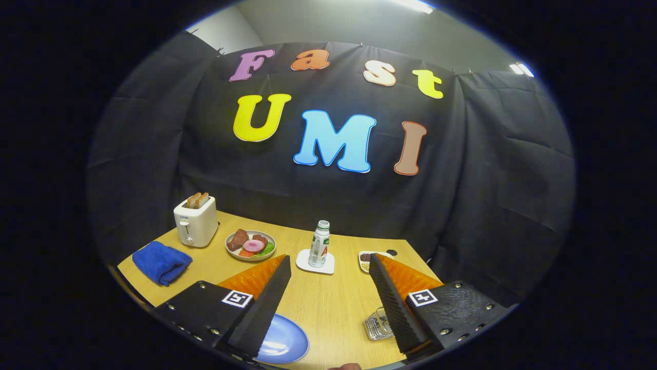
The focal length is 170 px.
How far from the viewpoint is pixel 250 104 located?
68.3cm

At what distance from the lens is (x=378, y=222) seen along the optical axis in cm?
84.5

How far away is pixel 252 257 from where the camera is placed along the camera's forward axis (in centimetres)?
53.0

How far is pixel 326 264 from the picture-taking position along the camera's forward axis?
603 millimetres

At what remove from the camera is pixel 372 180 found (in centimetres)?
78.9

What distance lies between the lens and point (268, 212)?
2.744 feet

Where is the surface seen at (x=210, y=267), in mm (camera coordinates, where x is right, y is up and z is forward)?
(-437, -310, 421)

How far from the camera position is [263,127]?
72.1cm

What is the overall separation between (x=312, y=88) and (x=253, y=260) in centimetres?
90.9

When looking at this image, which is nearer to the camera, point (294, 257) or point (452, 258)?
point (294, 257)

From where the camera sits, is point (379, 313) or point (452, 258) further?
point (452, 258)

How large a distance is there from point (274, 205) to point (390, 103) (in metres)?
0.832

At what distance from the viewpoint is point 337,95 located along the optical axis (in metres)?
0.677

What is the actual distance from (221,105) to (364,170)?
899 millimetres

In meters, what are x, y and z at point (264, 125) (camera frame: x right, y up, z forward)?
(-0.340, 0.375, 0.719)

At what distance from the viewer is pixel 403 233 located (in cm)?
87.0

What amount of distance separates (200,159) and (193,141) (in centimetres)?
15.8

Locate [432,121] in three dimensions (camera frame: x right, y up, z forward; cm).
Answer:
(52.1, 42.0, 69.5)

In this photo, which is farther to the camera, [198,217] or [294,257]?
[294,257]

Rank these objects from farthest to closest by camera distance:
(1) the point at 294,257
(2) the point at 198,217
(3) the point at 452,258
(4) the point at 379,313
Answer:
1. (3) the point at 452,258
2. (1) the point at 294,257
3. (2) the point at 198,217
4. (4) the point at 379,313

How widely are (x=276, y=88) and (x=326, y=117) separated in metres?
0.329

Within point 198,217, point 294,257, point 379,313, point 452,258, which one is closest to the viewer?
point 379,313

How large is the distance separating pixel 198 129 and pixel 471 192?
1.618 m
